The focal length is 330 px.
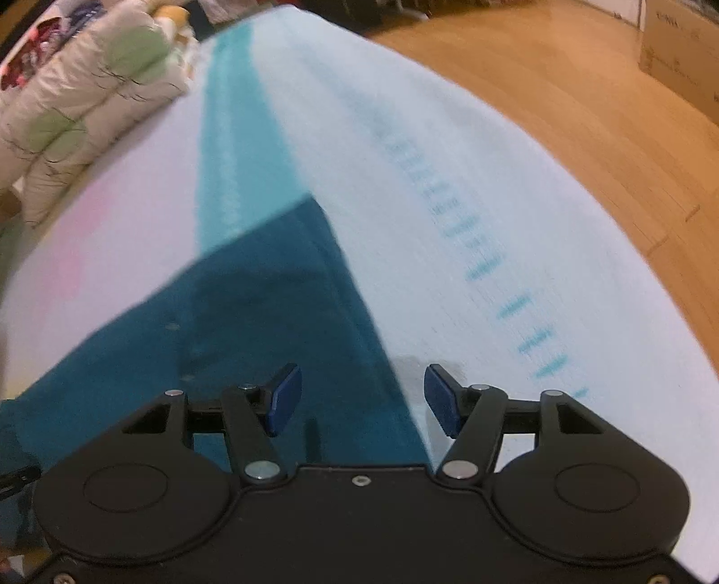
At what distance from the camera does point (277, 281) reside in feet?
0.777

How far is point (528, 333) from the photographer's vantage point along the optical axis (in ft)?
0.573

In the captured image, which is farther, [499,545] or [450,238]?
[450,238]

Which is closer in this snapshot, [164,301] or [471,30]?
[164,301]

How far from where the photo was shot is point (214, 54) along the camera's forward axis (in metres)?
0.588

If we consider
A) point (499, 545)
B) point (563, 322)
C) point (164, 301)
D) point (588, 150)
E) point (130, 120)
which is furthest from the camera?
point (588, 150)

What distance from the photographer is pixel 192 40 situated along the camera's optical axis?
1.910 feet

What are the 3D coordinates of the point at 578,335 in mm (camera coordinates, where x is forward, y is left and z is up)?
(165, -123, -18)

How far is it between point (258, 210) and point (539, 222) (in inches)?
8.95

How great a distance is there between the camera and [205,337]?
235 millimetres

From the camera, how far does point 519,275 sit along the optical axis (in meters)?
0.190

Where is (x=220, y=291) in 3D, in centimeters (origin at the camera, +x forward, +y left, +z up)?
(24.9, 11.4, 1.1)

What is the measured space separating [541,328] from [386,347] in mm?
92

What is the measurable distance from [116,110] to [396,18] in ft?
4.967

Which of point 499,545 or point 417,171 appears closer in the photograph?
point 499,545

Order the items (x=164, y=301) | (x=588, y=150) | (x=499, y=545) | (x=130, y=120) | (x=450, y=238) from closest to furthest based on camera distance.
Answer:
(x=499, y=545) → (x=450, y=238) → (x=164, y=301) → (x=130, y=120) → (x=588, y=150)

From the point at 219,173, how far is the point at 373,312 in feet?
0.838

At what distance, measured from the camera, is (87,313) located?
32.1 cm

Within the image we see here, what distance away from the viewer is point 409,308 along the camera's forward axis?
20.1 centimetres

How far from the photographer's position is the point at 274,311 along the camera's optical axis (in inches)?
8.94

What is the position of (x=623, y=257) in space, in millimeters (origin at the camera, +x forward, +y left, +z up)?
(174, -173, 32)

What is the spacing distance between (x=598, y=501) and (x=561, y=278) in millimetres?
169

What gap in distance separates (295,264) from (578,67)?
5.435ft
